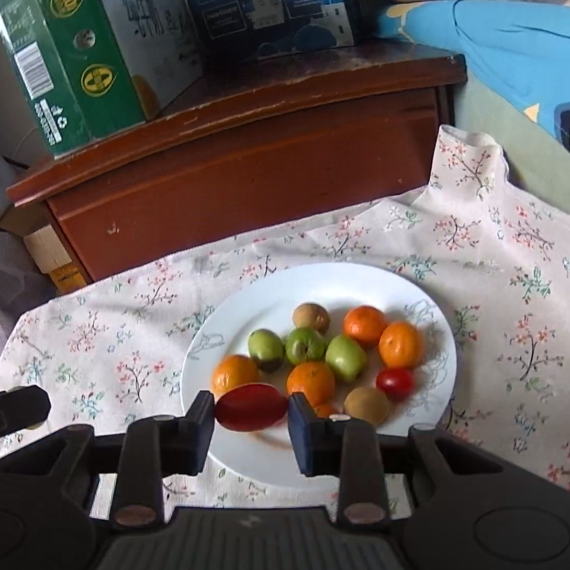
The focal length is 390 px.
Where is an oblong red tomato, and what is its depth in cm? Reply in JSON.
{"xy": [252, 408], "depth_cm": 13.6}
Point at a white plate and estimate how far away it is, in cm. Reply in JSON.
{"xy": [359, 282], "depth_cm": 32.0}
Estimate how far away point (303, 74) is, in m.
0.31
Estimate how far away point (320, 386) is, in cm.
24.2
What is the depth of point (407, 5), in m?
0.35
